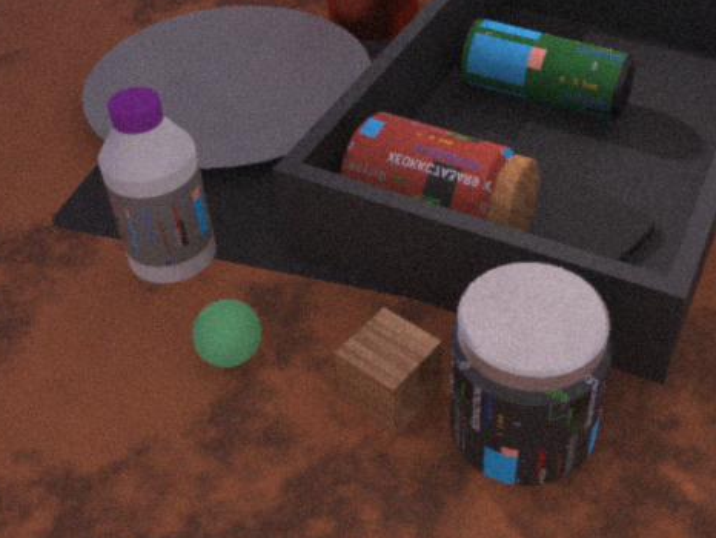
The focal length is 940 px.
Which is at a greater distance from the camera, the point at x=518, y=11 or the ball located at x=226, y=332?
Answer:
The point at x=518, y=11.
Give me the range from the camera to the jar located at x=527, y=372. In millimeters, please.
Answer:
441 millimeters.
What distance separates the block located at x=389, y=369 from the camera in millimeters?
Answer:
515 millimeters.
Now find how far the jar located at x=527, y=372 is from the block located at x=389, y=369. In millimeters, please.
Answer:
97 millimeters.
